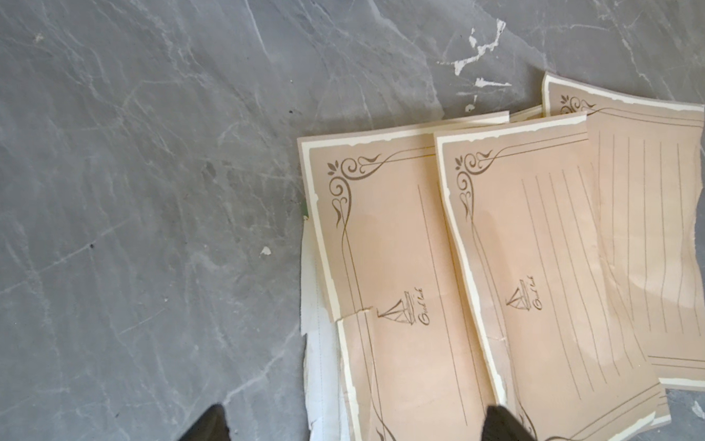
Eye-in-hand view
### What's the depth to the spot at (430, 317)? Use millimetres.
191 mm

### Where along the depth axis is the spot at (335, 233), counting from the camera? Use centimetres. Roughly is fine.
18 cm

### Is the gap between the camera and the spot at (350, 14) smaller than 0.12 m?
No

